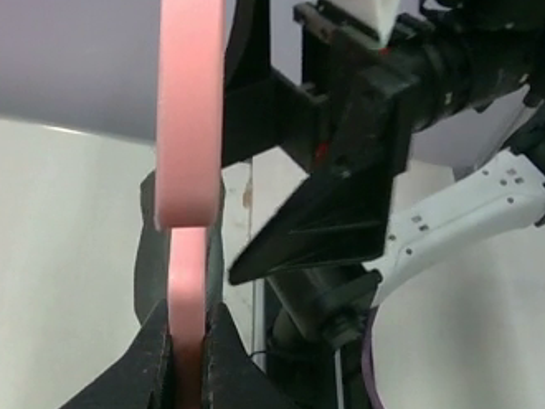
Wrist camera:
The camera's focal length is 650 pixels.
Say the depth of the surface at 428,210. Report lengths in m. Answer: Approximately 0.573 m
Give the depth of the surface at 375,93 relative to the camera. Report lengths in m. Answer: Approximately 0.277 m
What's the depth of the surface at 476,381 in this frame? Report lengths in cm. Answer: Approximately 67.6 cm
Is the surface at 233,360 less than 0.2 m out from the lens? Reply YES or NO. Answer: YES
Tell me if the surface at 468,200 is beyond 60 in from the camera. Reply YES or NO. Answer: NO
